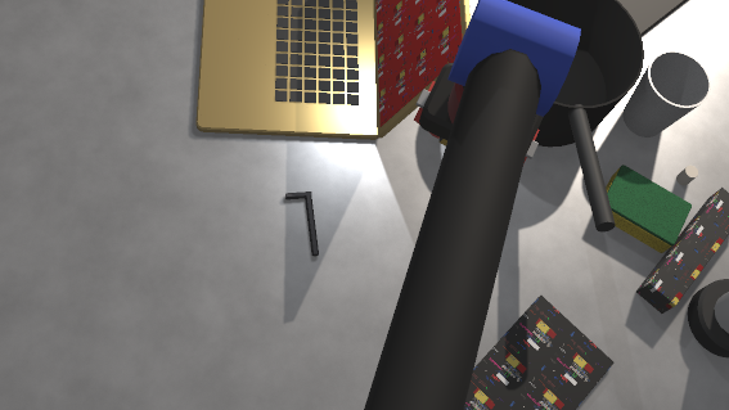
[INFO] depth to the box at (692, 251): 1113 millimeters
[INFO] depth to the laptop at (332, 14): 1204 millimeters
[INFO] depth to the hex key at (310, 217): 1091 millimeters
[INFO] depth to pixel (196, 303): 1037 millimeters
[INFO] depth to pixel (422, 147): 1160 millimeters
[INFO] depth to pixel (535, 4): 1205 millimeters
